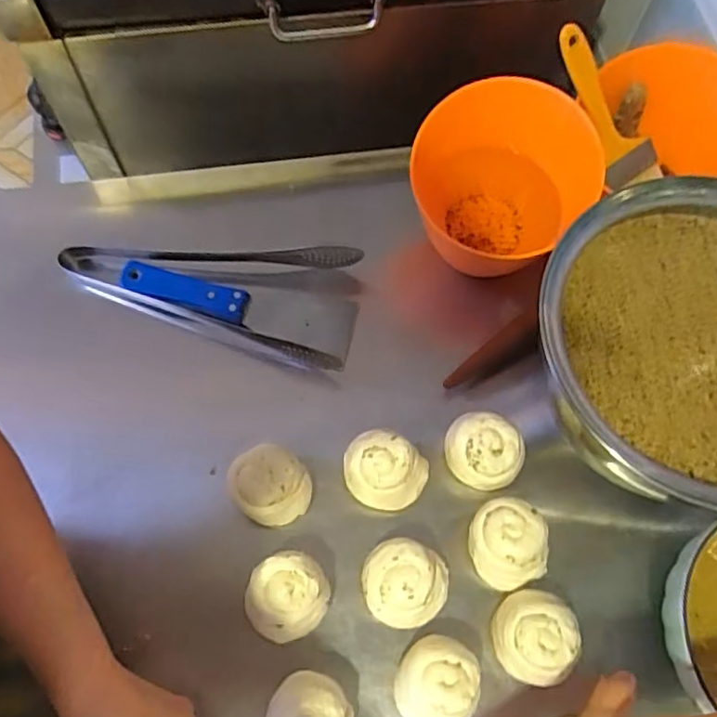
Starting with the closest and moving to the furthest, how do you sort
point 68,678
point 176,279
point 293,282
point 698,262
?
point 68,678
point 698,262
point 176,279
point 293,282

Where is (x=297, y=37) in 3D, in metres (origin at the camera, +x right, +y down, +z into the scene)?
(-0.057, -0.300, 0.603)

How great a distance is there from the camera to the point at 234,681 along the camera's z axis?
0.610 meters

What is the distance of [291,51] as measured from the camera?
2.015 feet

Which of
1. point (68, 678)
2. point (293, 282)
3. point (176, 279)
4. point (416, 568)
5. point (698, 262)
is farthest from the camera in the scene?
point (293, 282)

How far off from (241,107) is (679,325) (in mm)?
472

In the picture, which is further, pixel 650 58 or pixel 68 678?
pixel 650 58

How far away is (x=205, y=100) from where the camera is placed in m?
0.646

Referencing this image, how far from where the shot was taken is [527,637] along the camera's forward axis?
419mm

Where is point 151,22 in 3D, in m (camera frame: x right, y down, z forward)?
(-0.185, -0.297, 0.571)

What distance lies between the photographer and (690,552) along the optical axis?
42.6cm

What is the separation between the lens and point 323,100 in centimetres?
65.4

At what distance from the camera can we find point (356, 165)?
73.8 cm

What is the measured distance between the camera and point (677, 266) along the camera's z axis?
489 millimetres

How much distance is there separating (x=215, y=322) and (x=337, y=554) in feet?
0.770

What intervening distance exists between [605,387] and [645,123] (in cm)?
34.0

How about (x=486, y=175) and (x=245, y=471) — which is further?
(x=486, y=175)

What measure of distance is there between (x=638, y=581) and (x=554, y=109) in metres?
0.420

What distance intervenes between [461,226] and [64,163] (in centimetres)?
51.2

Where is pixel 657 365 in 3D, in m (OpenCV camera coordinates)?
(0.225, 0.007, 0.453)

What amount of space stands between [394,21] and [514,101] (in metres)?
0.152

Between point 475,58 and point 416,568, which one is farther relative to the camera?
point 475,58

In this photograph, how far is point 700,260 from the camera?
498 mm
